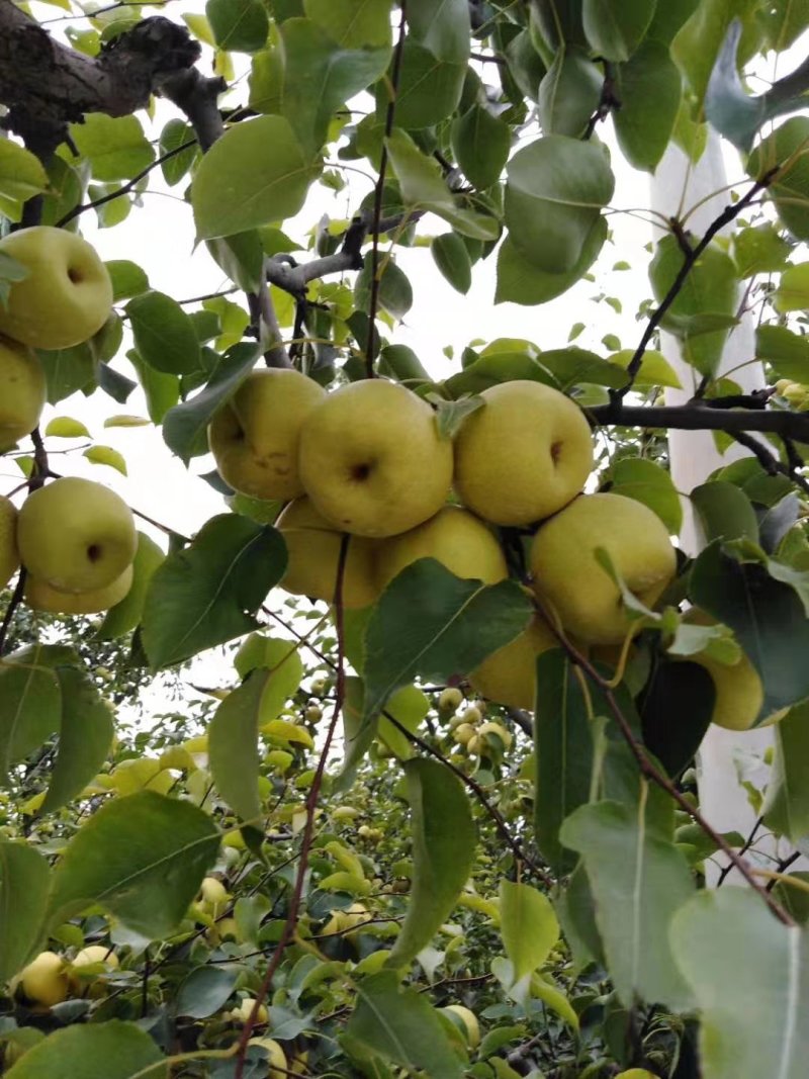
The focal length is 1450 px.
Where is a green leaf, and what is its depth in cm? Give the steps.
Position in the image: (560, 754)
Opposite edges: (558, 873), (560, 650)
Size in pixels = √((560 - 558)² + (873 - 650)²) = 223 px
Actual size ≈ 10.2 cm
Depth = focal length × actual size / size in pixels = 1450 × 10.2 / 223 = 66.3 cm
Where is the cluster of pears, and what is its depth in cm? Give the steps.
Position in the image: (416, 513)
Opposite edges: (211, 422), (667, 580)
Size in pixels = √((667 - 211)² + (580 - 422)²) = 483 px
Actual size ≈ 23.9 cm
Depth = focal length × actual size / size in pixels = 1450 × 23.9 / 483 = 71.7 cm
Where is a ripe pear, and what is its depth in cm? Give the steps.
Position in the image: (374, 459)
Opposite edges: (334, 392), (416, 526)
Size in pixels = √((416 - 334)² + (526 - 392)²) = 157 px
Actual size ≈ 7.6 cm
Depth = focal length × actual size / size in pixels = 1450 × 7.6 / 157 = 70.2 cm
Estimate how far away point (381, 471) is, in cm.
69.2
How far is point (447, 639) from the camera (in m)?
0.636
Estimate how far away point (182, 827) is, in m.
0.677
